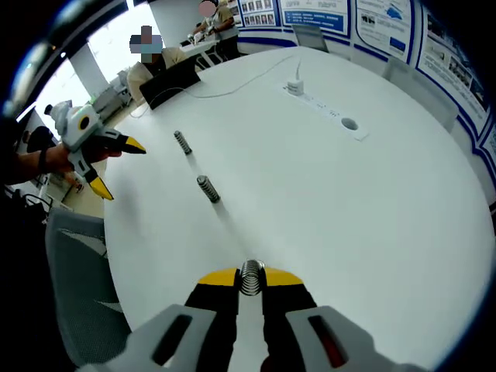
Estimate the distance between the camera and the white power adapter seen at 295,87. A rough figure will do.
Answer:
334mm
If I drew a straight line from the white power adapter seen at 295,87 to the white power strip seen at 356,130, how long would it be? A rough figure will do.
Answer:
181mm
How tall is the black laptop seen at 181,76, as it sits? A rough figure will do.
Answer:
92mm
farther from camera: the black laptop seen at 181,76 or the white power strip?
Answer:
The black laptop
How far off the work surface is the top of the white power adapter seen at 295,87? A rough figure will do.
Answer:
42mm
